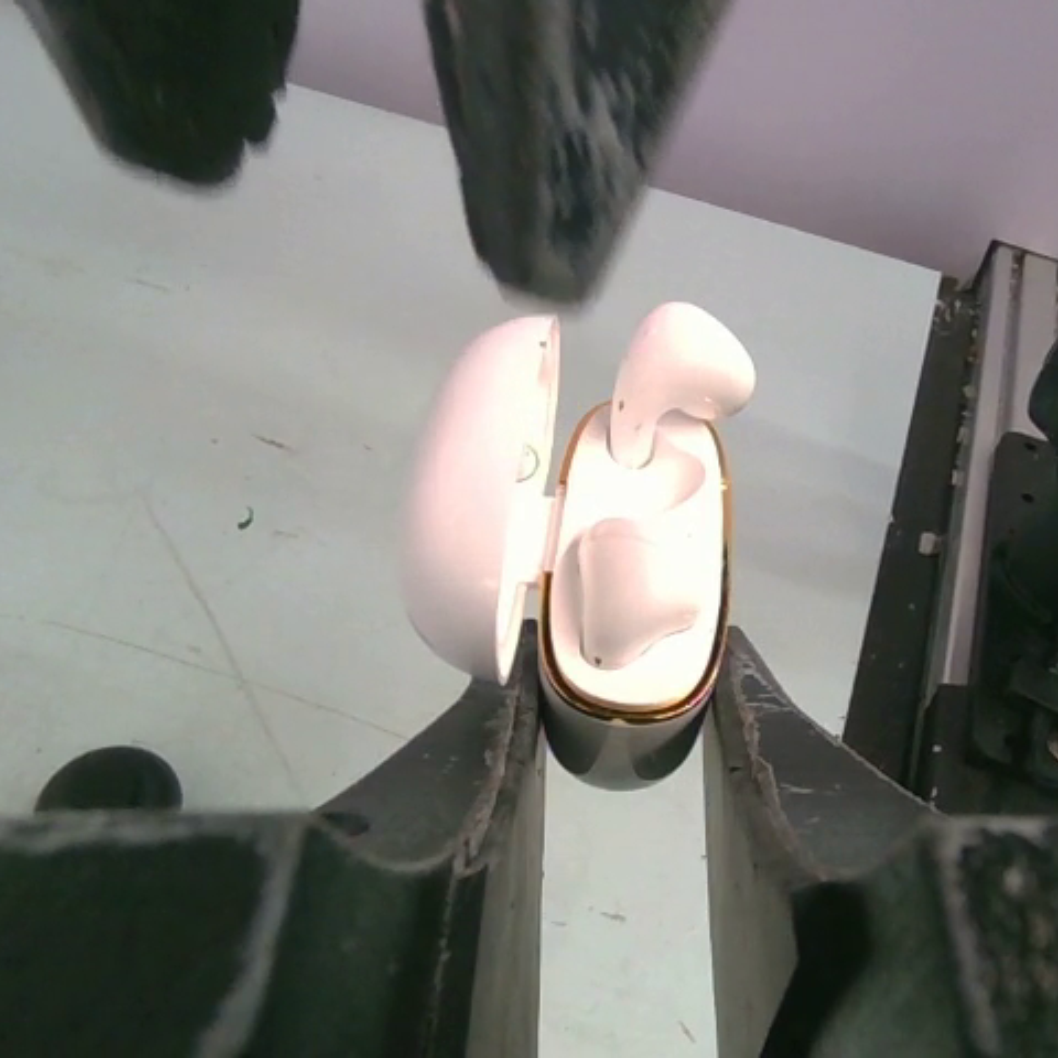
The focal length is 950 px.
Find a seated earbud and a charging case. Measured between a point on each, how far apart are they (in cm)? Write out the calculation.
Seated earbud: at (691, 375), depth ≈ 12.5 cm
Charging case: at (598, 534), depth ≈ 11.3 cm
Offset in the image plane ≈ 2.4 cm
Depth offset = 12.5 - 11.3 = 1.2 cm
Distance = sqrt(offset in the image plane^2 + depth offset^2) = sqrt(2.4^2 + 1.2^2) = 2.7 cm
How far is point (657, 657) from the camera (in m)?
0.109
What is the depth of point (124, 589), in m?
0.352
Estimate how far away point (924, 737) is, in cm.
36.3
